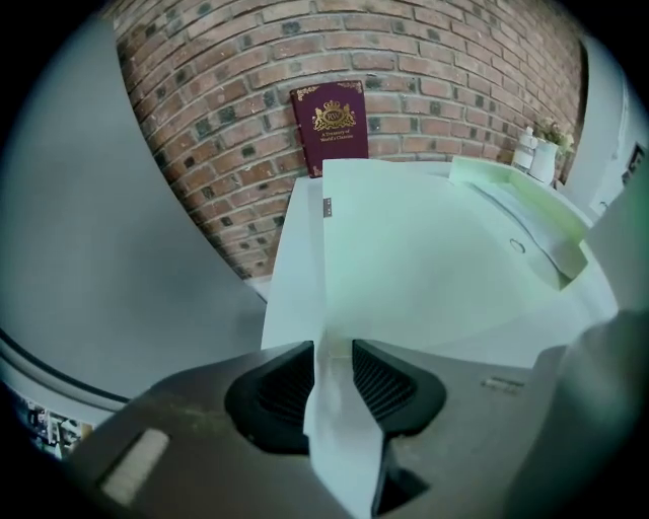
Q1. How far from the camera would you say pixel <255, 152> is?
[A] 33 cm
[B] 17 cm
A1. [A]

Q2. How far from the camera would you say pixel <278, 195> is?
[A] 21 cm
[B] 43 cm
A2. [B]

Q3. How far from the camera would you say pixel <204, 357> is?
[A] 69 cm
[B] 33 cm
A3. [B]

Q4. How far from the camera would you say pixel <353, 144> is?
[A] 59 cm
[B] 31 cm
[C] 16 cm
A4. [B]

